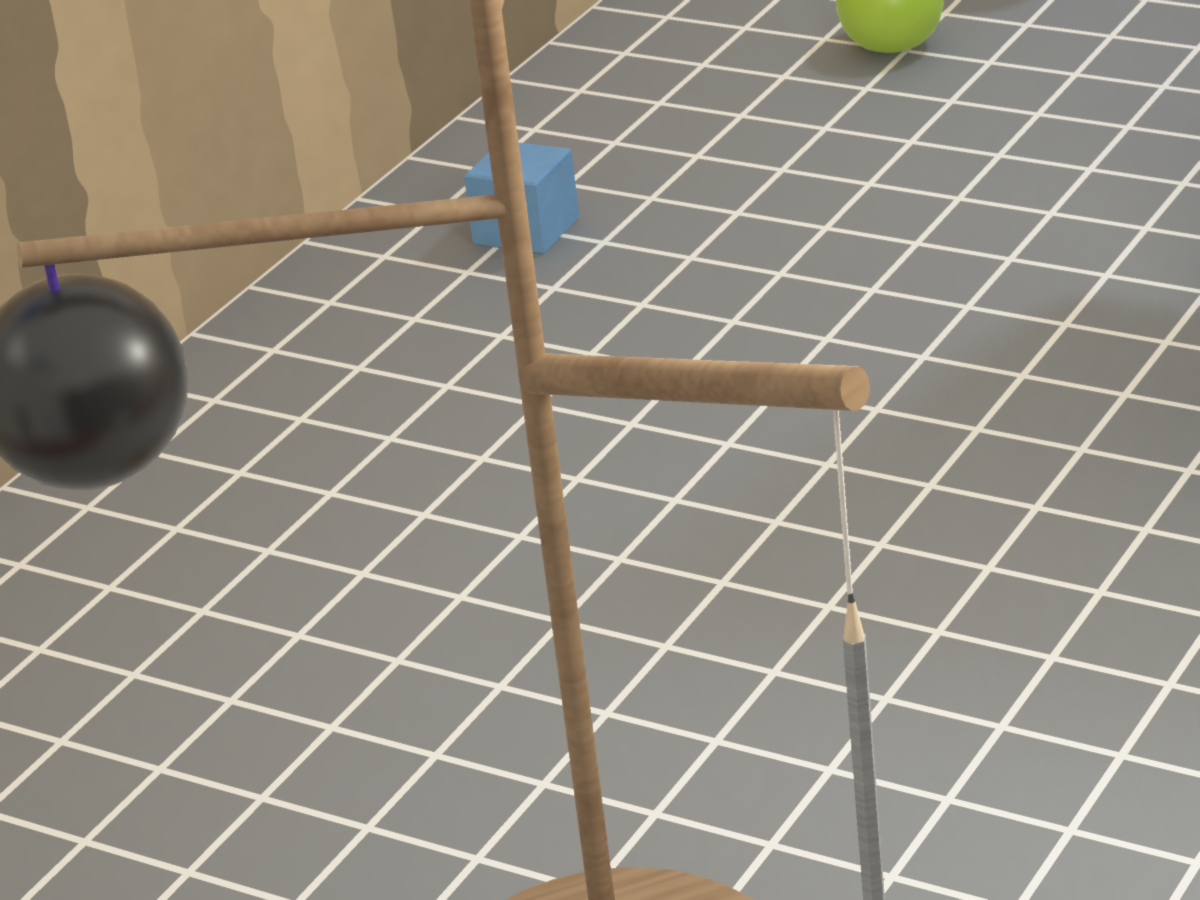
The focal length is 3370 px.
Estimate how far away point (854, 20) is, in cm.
188.1
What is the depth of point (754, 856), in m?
1.301
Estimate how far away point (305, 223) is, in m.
1.035
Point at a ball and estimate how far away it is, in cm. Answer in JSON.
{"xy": [87, 382], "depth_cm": 100.6}
